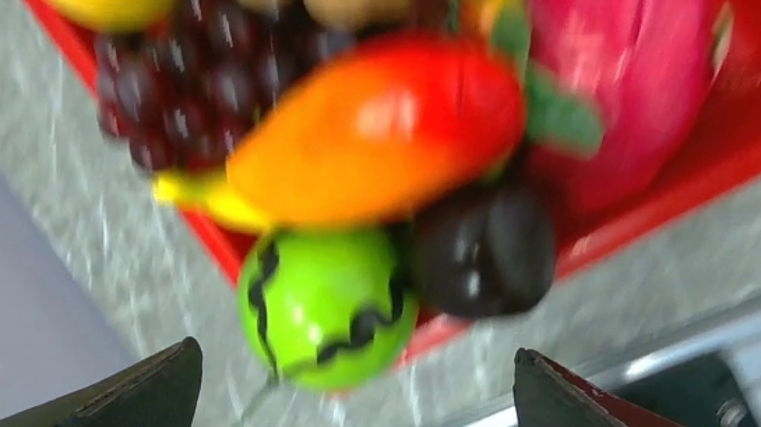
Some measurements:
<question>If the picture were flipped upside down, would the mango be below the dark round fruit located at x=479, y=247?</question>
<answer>Yes.</answer>
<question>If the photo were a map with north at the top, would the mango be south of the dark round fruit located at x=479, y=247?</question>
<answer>No.</answer>
